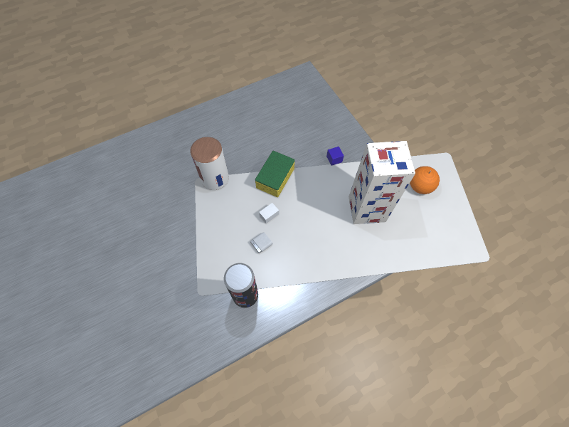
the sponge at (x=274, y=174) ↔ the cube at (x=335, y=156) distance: 6.0 inches
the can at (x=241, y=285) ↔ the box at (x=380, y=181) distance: 12.1 inches
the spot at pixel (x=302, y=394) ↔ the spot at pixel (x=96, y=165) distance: 37.2 inches
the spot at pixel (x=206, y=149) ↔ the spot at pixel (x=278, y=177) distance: 6.7 inches
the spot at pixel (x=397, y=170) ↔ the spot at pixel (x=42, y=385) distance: 29.9 inches
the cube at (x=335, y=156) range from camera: 34.7 inches
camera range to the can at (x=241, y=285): 25.1 inches
